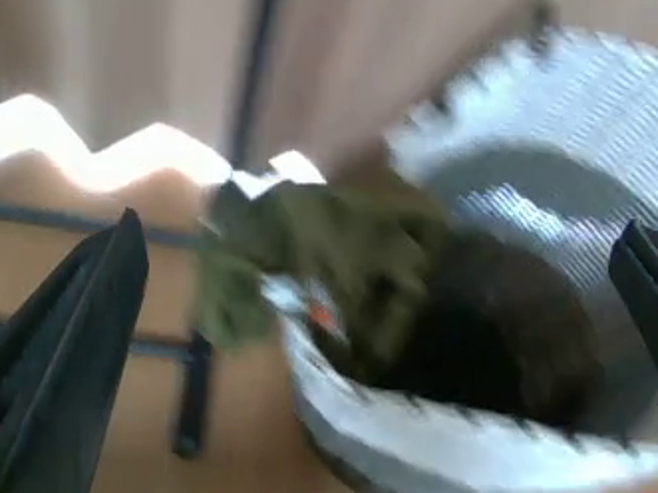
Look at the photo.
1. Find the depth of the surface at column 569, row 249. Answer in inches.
Roughly 31.9 inches
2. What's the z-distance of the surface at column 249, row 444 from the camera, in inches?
Roughly 30.4 inches
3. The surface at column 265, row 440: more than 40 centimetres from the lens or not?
Yep
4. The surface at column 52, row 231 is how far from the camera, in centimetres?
Roughly 80.6 centimetres
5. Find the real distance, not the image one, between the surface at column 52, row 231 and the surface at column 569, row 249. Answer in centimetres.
Roughly 64.9 centimetres
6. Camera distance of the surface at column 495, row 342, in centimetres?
Roughly 87.4 centimetres
